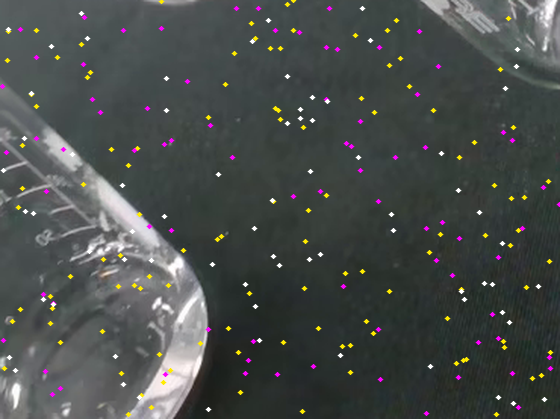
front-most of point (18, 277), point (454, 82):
point (18, 277)
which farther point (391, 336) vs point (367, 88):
point (367, 88)
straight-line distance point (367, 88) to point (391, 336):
7.7 cm
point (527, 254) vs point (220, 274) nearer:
point (527, 254)
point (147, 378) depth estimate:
20.1 cm
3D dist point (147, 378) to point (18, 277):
3.8 cm
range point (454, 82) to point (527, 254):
5.7 cm
